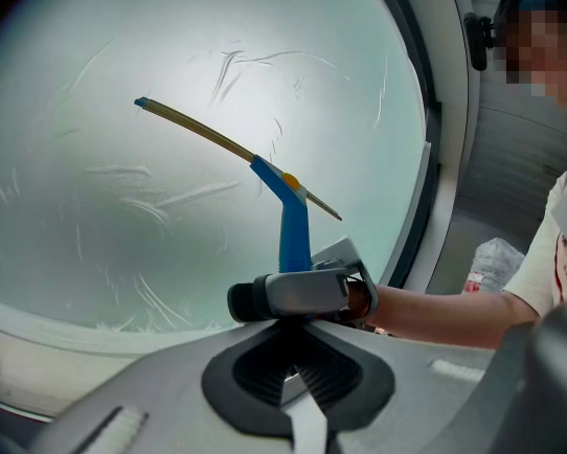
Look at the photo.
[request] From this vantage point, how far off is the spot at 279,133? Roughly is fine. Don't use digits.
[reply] eight inches
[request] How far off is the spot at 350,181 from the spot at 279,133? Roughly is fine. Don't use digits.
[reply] eight inches
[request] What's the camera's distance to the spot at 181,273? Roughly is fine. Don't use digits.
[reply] six inches
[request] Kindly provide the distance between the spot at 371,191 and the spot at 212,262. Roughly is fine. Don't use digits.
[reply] eighteen inches
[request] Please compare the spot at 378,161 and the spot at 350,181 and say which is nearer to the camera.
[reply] the spot at 350,181
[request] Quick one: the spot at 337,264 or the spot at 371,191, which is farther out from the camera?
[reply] the spot at 371,191
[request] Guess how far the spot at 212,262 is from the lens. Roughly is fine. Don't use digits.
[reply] seven inches
